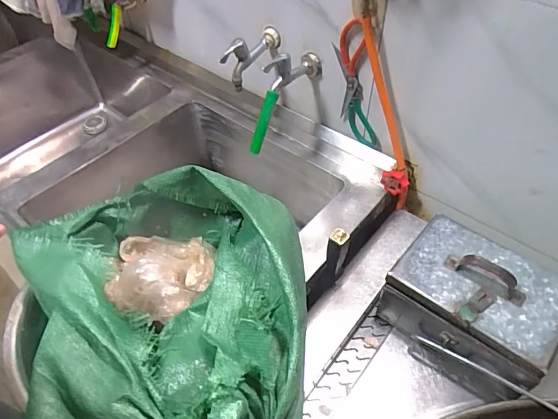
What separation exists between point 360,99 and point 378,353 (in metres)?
0.48

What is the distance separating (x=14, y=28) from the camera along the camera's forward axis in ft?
5.61

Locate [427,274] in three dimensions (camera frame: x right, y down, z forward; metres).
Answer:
(0.237, 0.105, 0.651)

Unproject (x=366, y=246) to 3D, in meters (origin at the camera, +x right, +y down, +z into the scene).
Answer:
(0.174, 0.074, 0.807)

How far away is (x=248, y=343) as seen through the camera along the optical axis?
19.75 inches

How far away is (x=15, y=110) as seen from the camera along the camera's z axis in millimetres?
1385

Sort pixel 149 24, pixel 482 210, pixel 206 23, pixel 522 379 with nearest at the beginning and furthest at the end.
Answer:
pixel 522 379
pixel 482 210
pixel 206 23
pixel 149 24

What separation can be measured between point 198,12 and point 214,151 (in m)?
0.37

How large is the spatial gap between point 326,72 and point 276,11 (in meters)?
0.17

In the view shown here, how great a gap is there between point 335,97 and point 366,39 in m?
0.15

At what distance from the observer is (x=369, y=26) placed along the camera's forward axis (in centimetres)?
67.2

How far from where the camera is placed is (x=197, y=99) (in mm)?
1117

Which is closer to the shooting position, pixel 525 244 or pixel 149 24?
pixel 525 244

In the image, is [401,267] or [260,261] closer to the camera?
[260,261]

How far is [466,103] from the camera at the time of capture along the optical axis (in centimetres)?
69.1

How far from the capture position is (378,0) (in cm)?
66.4

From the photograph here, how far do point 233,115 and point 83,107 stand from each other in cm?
77.3

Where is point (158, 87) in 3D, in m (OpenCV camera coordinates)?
(-0.343, -0.348, 1.176)

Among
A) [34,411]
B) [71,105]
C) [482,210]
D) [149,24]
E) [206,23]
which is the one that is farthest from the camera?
[71,105]

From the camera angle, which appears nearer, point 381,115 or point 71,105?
point 381,115

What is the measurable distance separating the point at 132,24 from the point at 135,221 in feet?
2.60

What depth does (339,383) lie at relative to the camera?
2.221 feet

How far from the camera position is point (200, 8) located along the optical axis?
3.292 feet
